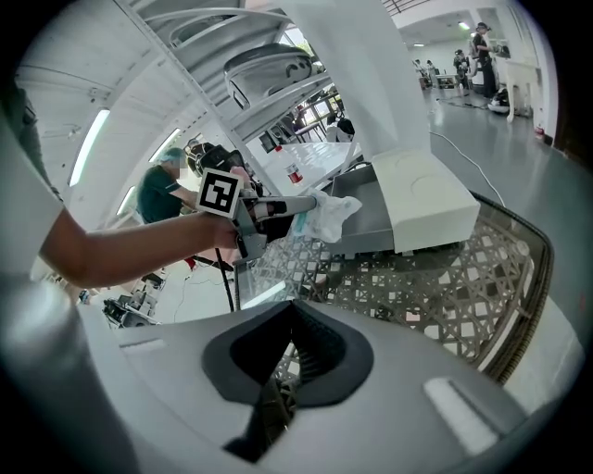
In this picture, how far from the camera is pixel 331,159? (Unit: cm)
74.4
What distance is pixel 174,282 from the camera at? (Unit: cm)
253.0
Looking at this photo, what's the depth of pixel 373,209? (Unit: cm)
30.8
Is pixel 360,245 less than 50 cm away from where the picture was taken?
Yep.
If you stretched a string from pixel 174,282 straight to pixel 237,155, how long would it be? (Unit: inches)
123.2
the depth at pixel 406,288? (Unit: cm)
19.1
